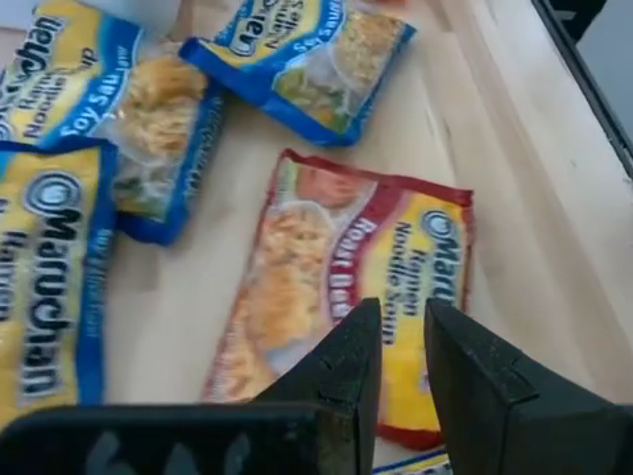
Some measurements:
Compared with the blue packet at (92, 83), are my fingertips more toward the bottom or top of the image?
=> bottom
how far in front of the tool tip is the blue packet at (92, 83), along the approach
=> 14.2cm
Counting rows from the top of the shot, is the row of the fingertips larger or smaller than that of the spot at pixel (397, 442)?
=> smaller
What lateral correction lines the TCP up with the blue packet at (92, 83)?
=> left by 15.5cm
